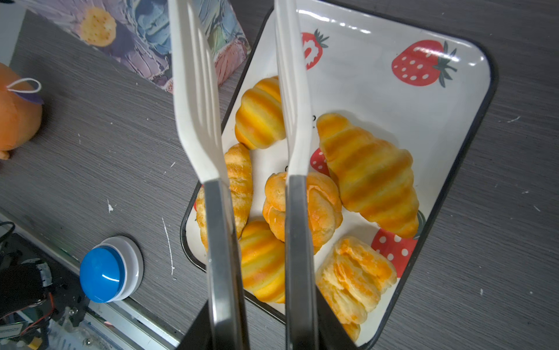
> How far off is the surface at column 312, row 330 from the surface at column 333, row 62?
I'd say 10.5 in.
> Please tell me the depth of the surface at column 152, row 73 as seen from the camera.
I'd say 7.7 in.
> what is distance of the surface at column 380, row 220 to the camera
Roughly 8.1 in.
> dist the surface at column 437, row 89 to the surface at column 103, row 261?
About 18.4 in, straight-line.
> Is the surface at column 437, row 89 nearer the camera than the surface at column 103, row 261, or is it the reverse?
Going with the surface at column 437, row 89.
> What's the z-distance of the surface at column 499, row 87 from the camera?
About 8.4 in from the camera.
> How far is the surface at column 333, row 62 from me, looking through this camera?
It's roughly 9.7 in from the lens.
